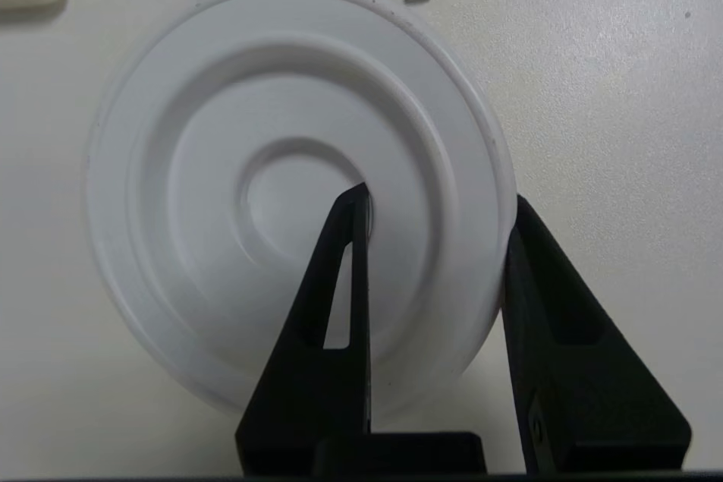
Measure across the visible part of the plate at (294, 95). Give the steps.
Actual span ≈ 13.8 cm
Opposite edges: (87, 181), (514, 204)
Apparent span = √((514 − 87)² + (204 − 181)²) = 428 px
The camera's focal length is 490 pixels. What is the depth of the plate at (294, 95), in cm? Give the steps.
Distance = focal length × actual span ÷ apparent span = 490 × 13.8 ÷ 428 = 15.8 cm
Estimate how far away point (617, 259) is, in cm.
16.1
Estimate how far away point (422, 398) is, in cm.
14.9
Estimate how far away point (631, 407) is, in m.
0.086
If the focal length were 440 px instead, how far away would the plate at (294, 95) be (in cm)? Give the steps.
Distance = focal length × actual span ÷ apparent span = 440 × 13.8 ÷ 428 = 14.2 cm
